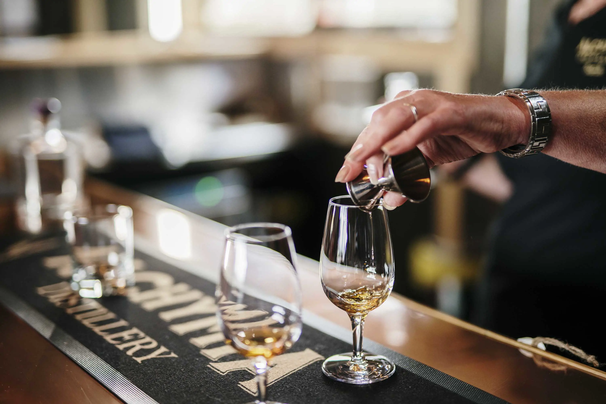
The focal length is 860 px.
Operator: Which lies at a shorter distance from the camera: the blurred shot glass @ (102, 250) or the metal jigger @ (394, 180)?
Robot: The metal jigger.
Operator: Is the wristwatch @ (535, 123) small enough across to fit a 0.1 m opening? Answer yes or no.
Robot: Yes.
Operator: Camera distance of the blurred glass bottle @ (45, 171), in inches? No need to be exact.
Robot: 52 in.
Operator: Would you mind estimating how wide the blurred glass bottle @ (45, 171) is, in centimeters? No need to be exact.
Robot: 10 cm.
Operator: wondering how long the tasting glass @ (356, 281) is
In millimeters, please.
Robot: 158 mm.
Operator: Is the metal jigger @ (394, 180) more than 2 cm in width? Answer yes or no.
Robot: Yes.
